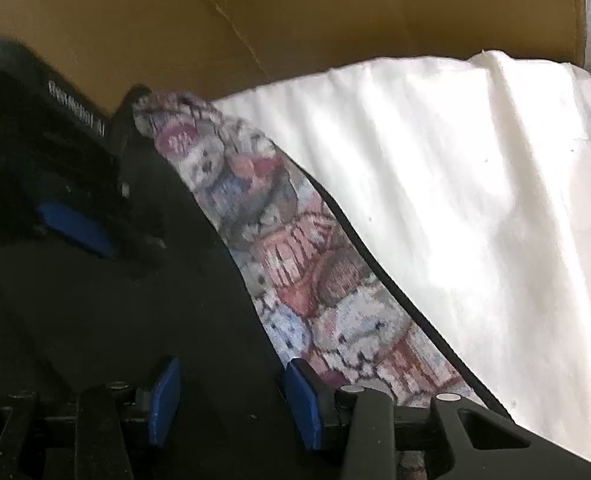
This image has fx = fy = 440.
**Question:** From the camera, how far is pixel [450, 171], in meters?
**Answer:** 0.190 meters

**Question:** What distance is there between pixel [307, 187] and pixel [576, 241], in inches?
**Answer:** 5.1 inches

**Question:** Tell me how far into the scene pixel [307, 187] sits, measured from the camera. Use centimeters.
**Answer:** 21.9 centimeters

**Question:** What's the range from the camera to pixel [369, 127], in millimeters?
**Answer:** 226 millimeters

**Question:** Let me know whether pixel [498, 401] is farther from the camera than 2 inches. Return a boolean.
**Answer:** True

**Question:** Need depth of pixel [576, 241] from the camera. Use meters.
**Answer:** 0.149 meters

